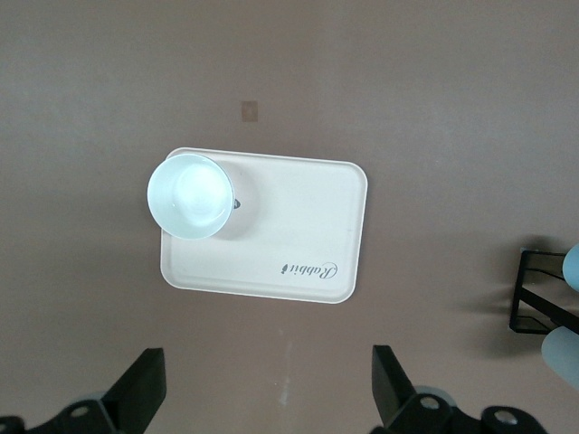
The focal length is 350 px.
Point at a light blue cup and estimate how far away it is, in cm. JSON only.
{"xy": [190, 190], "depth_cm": 52.1}
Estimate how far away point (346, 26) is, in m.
0.494
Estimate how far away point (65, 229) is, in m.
0.555
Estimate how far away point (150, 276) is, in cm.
56.3
